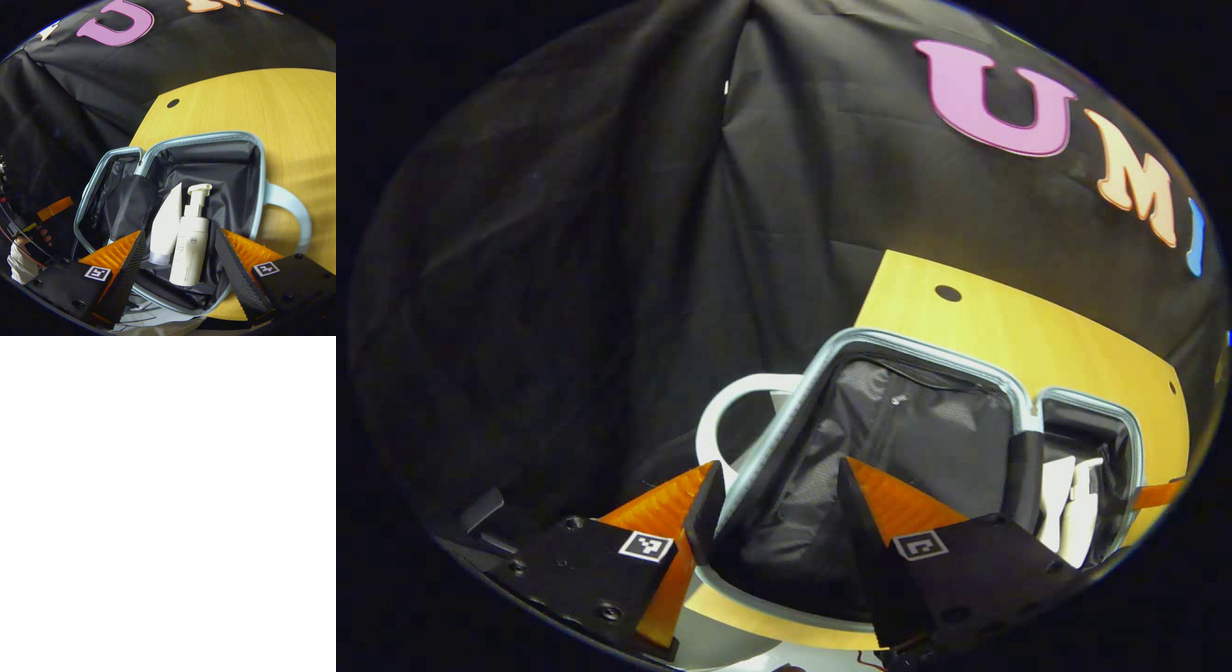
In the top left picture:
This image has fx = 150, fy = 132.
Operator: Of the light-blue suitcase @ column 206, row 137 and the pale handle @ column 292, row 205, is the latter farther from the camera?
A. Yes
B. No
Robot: B
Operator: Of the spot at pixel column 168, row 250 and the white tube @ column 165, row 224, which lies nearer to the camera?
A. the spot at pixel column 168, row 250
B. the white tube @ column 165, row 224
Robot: A
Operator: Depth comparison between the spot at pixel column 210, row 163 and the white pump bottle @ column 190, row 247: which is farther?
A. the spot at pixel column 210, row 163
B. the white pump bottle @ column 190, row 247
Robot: A
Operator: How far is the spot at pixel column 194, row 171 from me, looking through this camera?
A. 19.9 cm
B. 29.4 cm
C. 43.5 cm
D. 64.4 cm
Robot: B
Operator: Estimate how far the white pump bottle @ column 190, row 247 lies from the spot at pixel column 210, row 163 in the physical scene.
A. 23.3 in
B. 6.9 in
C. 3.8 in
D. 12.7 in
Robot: B
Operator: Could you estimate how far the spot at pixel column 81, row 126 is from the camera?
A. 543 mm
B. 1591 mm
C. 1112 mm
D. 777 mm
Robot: D
